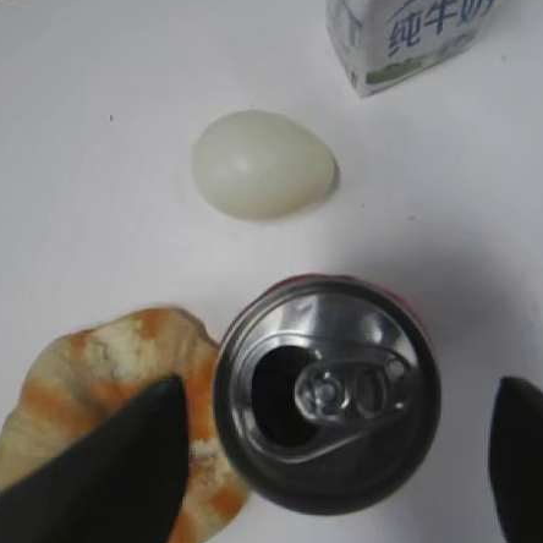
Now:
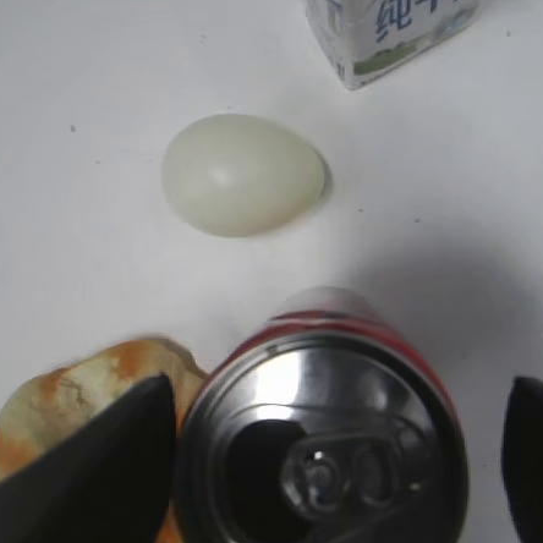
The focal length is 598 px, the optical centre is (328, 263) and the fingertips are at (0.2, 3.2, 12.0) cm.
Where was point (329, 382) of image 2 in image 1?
[338, 319]
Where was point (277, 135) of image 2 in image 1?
[294, 131]
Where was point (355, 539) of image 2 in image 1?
[351, 444]
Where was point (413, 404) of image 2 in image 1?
[403, 342]
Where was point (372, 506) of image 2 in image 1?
[365, 417]
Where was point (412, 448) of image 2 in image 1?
[400, 375]
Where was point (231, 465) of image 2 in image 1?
[256, 384]
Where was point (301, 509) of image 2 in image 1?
[309, 416]
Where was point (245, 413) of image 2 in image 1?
[270, 340]
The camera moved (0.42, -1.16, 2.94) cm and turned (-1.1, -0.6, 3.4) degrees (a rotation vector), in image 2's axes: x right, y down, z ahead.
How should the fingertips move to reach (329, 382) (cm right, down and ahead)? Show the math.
Match in image 1: (338, 319)
Lens distortion: small
Without the rotation = (338, 319) rotated by (1.1, 0.6, -3.4) degrees = (347, 307)
Parallax in y = 307 - 382 = -75 px
Pixels from centre = 307 - 263 = 44 px
Depth = (focal length * move down - pixels from centre * move ahead) / parallax = (598 * (-1.16) - 44 * 2.94) / (-75) = (-693.68 - 129.36) / (-75) = -823.04 / (-75) = 11.0 cm
Right of the camera = (x - centre x) * depth / focal length = (329 - 328) * 11.0 / 598 = 0.0 cm
Down from the camera = (y - centre y) * depth / focal length = (382 - 263) * 11.0 / 598 = 2.2 cm
Offset = (right, down, depth) - fingertips = (0.0, 2.2, 11.0) - (0.2, 3.2, 12.0) = (-0.2, -1.0, -1.0) cm
Is that point where the fingertips would close? maybe
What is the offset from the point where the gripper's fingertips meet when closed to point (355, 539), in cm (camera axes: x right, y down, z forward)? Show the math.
Match in image 1: (351, 444)
Lens distortion: small
Without the rotation = (351, 444) rotated by (1.1, 0.6, -3.4) degrees = (367, 430)
Parallax in y = 430 - 539 = -109 px
Pixels from centre = 430 - 263 = 167 px
Depth = (focal length * move down - pixels from centre * move ahead) / parallax = (598 * (-1.16) - 167 * 2.94) / (-109) = (-693.68 - 490.98) / (-109) = -1184.66 / (-109) = 10.9 cm
Right of the camera = (x - centre x) * depth / focal length = (355 - 328) * 10.9 / 598 = 0.5 cm
Down from the camera = (y - centre y) * depth / focal length = (539 - 263) * 10.9 / 598 = 5.0 cm
Offset = (right, down, depth) - fingertips = (0.5, 5.0, 10.9) - (0.2, 3.2, 12.0) = (0.3, 1.8, -1.1) cm
Is that point where the fingertips would close? maybe
